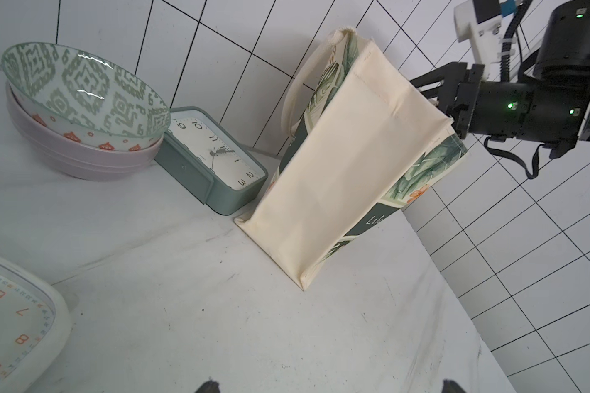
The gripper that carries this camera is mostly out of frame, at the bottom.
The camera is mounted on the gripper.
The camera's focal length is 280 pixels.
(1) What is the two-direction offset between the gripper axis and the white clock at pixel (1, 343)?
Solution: left: 7.2 inches / down: 1.4 inches
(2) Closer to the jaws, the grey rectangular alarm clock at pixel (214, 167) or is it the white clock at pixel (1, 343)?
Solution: white clock
